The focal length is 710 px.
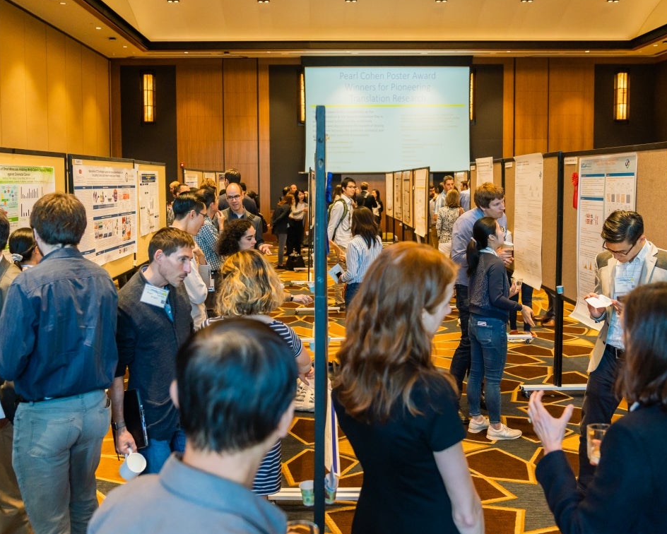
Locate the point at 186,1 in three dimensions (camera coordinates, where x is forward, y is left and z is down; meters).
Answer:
(14.48, 2.97, -5.38)

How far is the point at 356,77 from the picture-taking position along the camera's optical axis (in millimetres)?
16978

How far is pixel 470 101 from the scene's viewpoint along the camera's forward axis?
17275 millimetres

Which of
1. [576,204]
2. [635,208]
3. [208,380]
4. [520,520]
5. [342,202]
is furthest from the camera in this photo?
[342,202]

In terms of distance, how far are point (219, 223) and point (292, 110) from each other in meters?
11.5

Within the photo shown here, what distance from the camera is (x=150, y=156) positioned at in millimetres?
17460

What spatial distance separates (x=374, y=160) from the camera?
17247mm

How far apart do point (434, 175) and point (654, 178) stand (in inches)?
546

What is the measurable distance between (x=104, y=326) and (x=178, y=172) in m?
15.6

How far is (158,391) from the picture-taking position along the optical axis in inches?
108

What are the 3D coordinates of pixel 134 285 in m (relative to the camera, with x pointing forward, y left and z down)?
(2.78, 0.78, 0.07)

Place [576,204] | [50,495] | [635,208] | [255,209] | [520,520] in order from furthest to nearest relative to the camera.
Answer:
1. [255,209]
2. [576,204]
3. [635,208]
4. [520,520]
5. [50,495]

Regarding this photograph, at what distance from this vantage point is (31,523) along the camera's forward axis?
2447 mm

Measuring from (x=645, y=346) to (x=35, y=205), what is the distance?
203 centimetres

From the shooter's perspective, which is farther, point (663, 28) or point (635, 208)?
point (663, 28)

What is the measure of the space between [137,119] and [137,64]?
1.30 metres

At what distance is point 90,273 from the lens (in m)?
2.49

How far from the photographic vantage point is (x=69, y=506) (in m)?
2.62

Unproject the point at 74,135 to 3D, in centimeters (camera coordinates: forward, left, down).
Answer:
(1479, 537, -272)

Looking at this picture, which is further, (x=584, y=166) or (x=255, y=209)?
(x=255, y=209)

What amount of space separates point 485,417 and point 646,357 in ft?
11.5

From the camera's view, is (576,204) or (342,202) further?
(342,202)

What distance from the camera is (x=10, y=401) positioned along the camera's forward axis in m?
2.72
